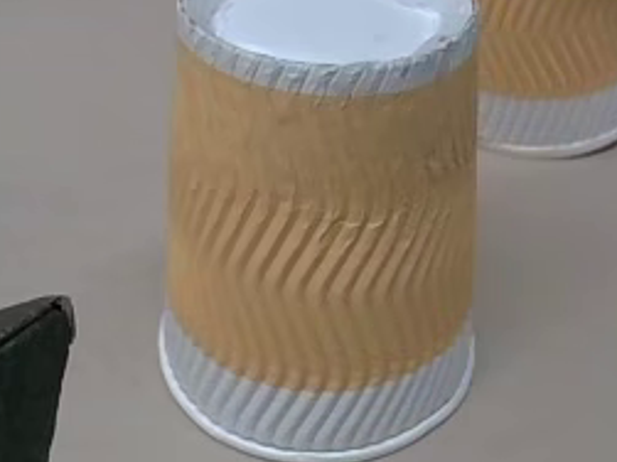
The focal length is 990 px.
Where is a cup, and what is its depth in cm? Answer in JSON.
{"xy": [323, 195], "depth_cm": 17.3}
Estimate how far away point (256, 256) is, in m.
0.183
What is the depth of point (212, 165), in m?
0.183
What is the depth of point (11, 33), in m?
0.328
